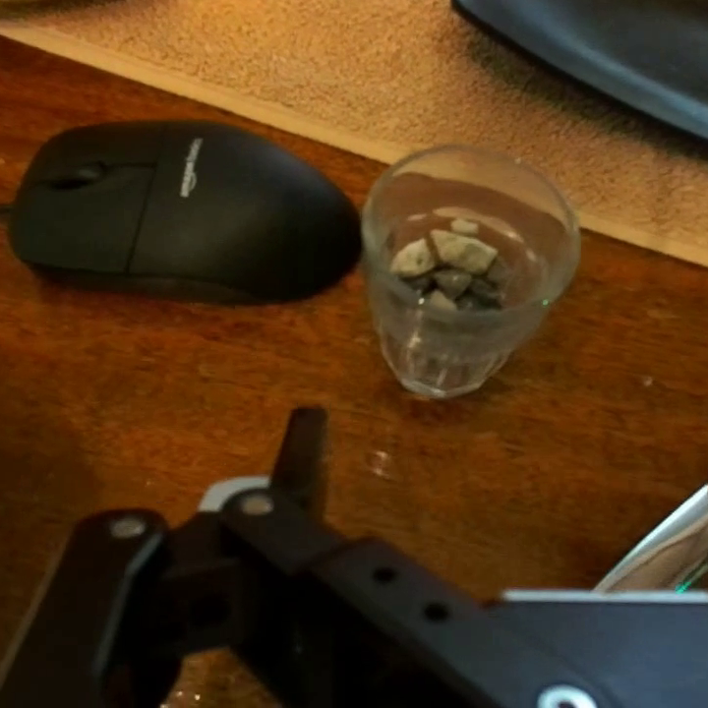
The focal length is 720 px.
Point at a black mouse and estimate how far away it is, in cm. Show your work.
Pixel: (173, 209)
Endpoints: (180, 298), (191, 122)
Apparent size = sqrt((191 - 180)**2 + (298 - 122)**2) = 176 px
Actual size ~ 5.5 cm
Depth = focal length * actual size / apparent size = 720 * 5.5 / 176 = 22.5 cm
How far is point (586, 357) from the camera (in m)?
0.227
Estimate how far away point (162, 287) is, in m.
0.215
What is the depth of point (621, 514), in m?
0.205
